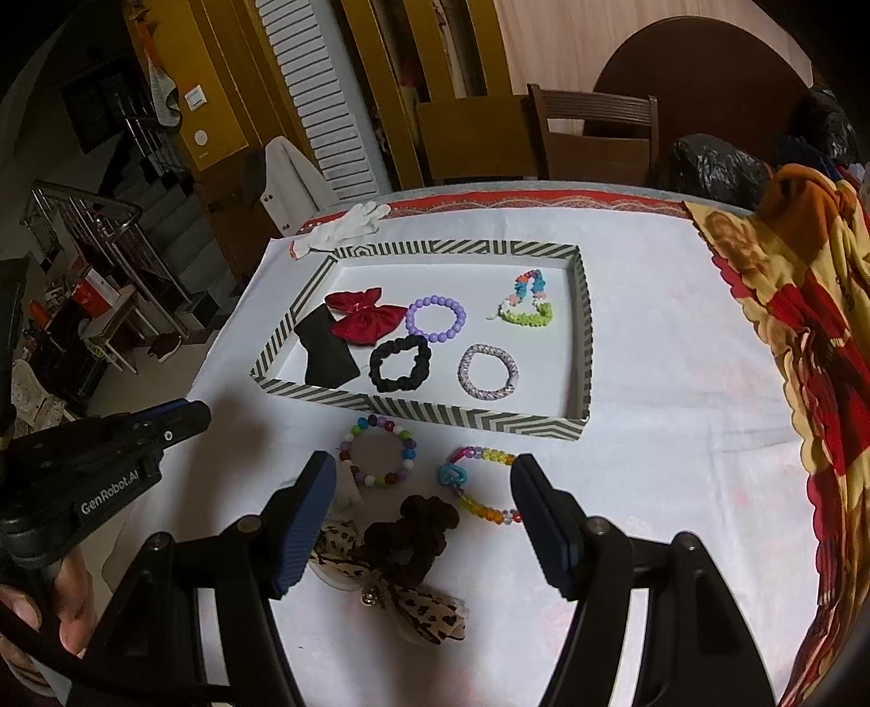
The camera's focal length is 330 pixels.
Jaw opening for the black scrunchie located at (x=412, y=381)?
Approximately 5.7 cm
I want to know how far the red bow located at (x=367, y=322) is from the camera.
Approximately 34.9 cm
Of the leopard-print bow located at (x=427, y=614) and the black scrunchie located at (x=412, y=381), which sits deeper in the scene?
The black scrunchie
